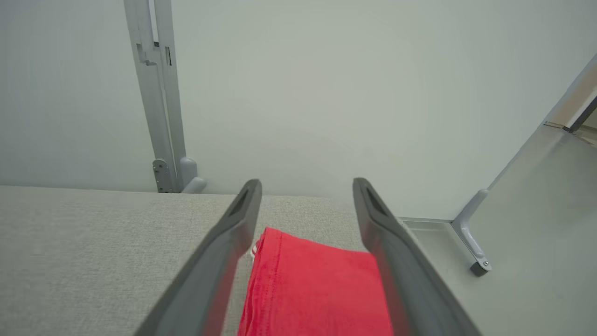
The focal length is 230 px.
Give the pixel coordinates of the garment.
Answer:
(317, 290)

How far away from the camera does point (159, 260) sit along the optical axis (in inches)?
8.95

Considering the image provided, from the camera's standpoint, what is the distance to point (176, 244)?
0.806 feet

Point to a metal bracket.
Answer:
[467,235]

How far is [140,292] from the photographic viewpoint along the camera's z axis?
0.657ft

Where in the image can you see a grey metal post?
(158, 107)
